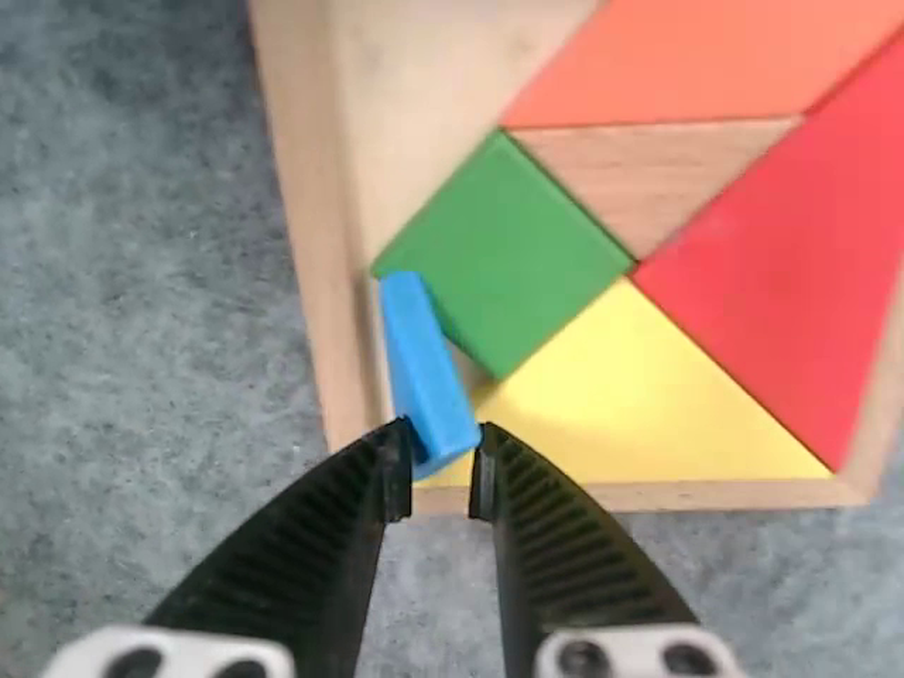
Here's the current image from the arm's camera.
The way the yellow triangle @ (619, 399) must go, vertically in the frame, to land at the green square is up.
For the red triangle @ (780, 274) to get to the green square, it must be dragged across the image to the left.
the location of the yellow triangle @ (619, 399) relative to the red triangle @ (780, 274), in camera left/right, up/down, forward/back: 2.7 centimetres to the left, 2.5 centimetres down and 1.4 centimetres forward
